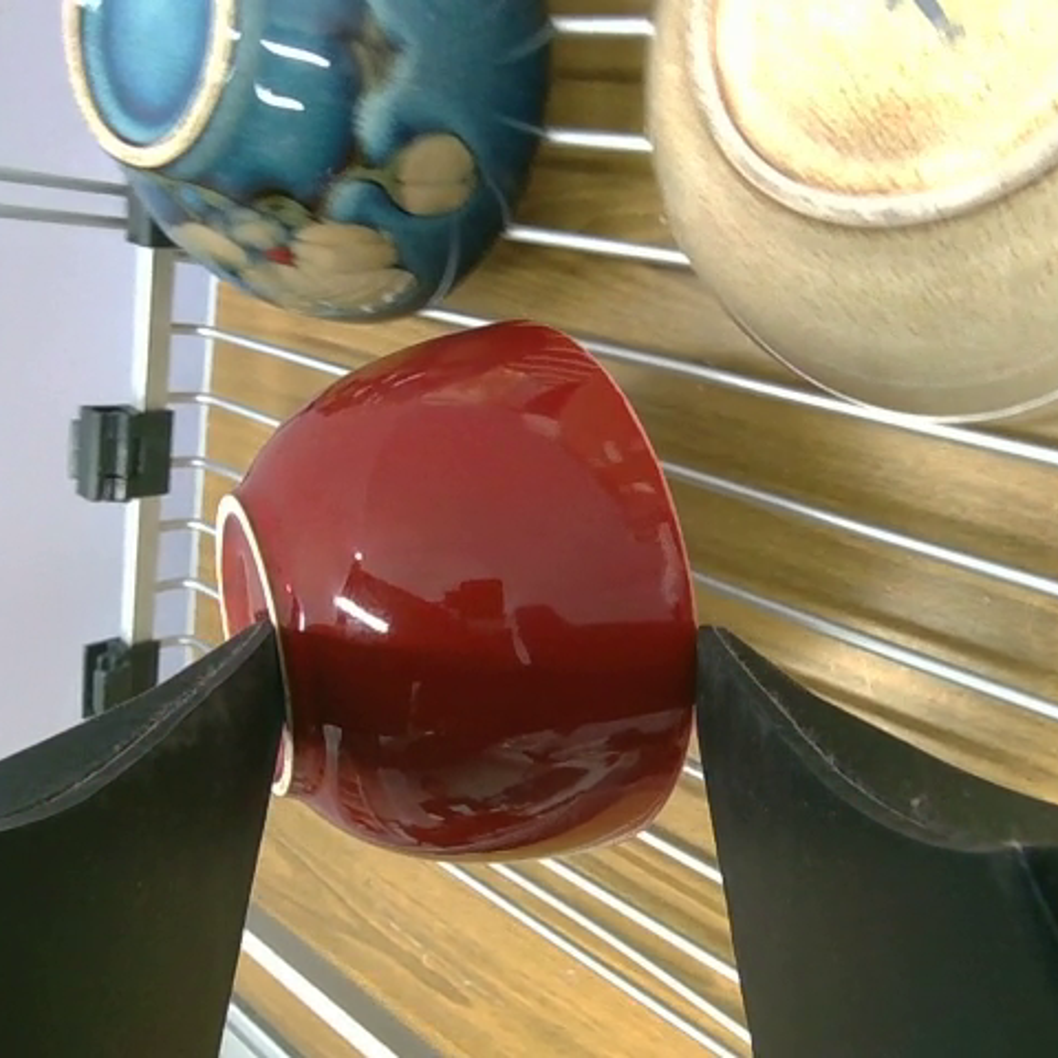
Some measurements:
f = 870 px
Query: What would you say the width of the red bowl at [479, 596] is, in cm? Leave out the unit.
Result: 6.8
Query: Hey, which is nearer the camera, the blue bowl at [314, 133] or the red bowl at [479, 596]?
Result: red bowl
